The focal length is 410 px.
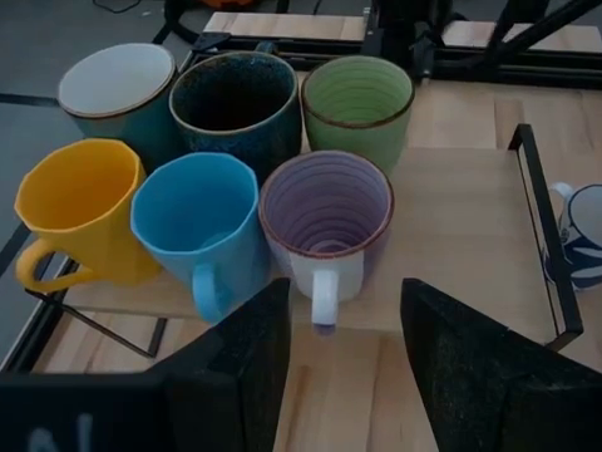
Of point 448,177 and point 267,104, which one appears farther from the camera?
point 448,177

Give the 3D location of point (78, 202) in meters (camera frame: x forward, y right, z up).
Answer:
(0.327, -0.176, 0.018)

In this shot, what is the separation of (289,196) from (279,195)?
0.41 inches

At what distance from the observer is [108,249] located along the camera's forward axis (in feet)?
0.976

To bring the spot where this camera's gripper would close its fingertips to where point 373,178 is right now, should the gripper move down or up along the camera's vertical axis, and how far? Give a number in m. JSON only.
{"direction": "up", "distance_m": 0.052}

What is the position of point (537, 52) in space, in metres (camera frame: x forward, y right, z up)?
(0.670, 0.401, 0.295)

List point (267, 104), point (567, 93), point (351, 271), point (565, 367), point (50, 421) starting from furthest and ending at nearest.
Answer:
point (567, 93) > point (267, 104) > point (351, 271) > point (565, 367) > point (50, 421)

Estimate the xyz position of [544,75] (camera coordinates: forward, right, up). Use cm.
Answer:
(64.8, 40.0, 24.6)

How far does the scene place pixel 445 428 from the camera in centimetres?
7.9

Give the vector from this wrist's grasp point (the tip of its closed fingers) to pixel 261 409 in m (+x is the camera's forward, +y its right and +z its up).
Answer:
(-0.037, -0.021, -0.012)

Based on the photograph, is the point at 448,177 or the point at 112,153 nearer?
the point at 112,153

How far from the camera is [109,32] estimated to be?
252.1 centimetres

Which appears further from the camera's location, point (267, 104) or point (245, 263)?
point (267, 104)

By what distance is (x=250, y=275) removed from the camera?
0.979 ft

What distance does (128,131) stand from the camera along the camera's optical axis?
0.314 m

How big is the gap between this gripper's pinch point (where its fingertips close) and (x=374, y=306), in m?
0.222

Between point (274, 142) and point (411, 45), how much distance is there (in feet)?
1.589

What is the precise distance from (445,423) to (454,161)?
357mm

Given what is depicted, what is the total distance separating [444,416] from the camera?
80 mm

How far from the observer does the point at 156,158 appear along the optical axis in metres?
0.342

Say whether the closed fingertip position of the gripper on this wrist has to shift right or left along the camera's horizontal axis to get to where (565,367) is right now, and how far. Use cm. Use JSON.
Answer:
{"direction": "right", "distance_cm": 2.6}

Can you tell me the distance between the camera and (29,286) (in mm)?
289

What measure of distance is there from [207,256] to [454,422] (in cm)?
20.0

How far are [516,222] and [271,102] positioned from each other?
9.39 inches

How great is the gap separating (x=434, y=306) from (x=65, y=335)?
0.525m

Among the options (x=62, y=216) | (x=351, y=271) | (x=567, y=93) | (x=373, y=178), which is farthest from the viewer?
(x=567, y=93)

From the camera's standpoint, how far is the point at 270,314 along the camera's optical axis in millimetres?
81
